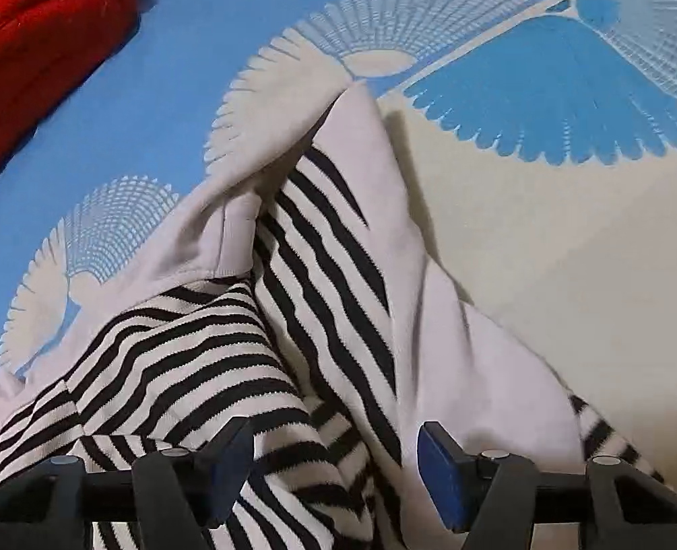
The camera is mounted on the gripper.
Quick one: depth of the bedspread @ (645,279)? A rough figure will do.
20 cm
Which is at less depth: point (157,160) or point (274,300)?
point (274,300)
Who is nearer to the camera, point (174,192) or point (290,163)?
point (290,163)
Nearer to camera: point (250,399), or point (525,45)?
point (250,399)
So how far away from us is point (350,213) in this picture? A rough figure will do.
25 cm
